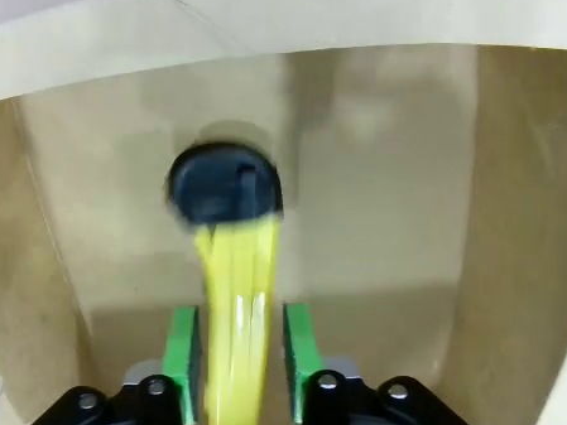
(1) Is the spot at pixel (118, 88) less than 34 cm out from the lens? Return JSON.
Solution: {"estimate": true}
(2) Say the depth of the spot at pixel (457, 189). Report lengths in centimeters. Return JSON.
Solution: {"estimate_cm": 17.9}
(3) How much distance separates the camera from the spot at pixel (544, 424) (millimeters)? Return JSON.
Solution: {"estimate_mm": 123}
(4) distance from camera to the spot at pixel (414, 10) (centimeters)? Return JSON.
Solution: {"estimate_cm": 7.2}
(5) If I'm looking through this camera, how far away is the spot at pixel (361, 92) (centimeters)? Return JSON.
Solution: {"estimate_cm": 16.2}
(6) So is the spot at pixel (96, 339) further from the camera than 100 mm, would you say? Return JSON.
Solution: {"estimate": true}
